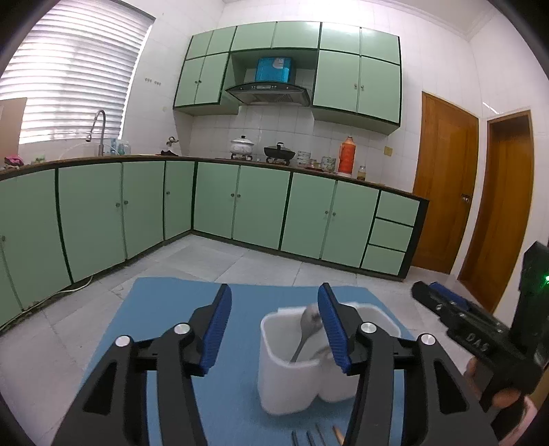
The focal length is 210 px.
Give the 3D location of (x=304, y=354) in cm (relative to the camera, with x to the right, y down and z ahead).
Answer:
(3.3, 13.5, 20.6)

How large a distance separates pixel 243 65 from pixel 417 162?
2.209 m

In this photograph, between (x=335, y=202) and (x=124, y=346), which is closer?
(x=124, y=346)

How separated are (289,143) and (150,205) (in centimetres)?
148.2

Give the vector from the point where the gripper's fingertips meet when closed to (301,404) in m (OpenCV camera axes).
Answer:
(0.030, 0.160, 0.050)

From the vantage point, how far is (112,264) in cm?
110.3

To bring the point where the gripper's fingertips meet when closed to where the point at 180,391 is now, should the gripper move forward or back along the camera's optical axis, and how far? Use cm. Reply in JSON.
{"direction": "back", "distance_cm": 8.4}

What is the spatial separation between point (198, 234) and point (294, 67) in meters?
2.050

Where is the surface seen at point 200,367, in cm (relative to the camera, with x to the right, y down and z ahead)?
(-2.8, 5.0, 6.4)

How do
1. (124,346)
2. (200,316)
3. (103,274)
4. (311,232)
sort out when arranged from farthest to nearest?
(311,232) → (103,274) → (200,316) → (124,346)

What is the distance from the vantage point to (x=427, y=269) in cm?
200.7

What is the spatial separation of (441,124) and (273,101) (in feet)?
6.183

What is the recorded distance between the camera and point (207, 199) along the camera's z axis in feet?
6.280

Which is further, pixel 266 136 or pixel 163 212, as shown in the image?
pixel 266 136

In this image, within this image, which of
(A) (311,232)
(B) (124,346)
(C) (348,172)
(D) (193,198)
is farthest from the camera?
(D) (193,198)

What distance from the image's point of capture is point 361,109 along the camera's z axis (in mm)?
1415

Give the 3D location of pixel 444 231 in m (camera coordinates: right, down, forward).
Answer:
(1.954, -0.031, 1.844)

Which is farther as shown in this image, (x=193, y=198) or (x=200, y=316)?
(x=193, y=198)

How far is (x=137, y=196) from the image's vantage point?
124.1 cm

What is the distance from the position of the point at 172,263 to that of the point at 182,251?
227 mm

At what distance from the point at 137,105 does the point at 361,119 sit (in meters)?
2.075

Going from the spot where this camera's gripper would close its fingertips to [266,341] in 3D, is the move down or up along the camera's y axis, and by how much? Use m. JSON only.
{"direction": "down", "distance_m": 0.058}

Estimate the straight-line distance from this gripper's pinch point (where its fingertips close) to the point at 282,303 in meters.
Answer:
0.304

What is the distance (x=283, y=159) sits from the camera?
74.65 inches

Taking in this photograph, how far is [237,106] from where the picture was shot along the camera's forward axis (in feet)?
6.672

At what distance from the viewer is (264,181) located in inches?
67.64

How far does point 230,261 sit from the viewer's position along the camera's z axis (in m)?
1.638
